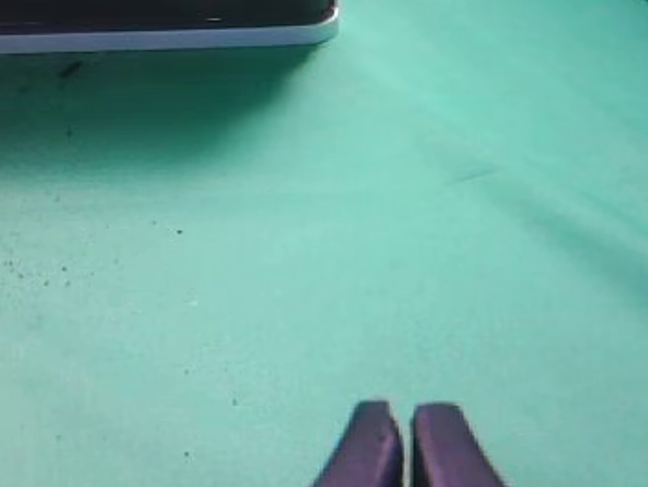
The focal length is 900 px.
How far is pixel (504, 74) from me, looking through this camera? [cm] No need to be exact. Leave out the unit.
46
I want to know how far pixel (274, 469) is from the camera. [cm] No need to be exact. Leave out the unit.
29
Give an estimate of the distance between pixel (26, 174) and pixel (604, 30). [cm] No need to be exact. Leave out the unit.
31
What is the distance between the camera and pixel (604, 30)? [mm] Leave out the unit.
492
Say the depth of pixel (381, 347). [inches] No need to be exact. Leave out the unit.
13
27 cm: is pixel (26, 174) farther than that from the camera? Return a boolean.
true
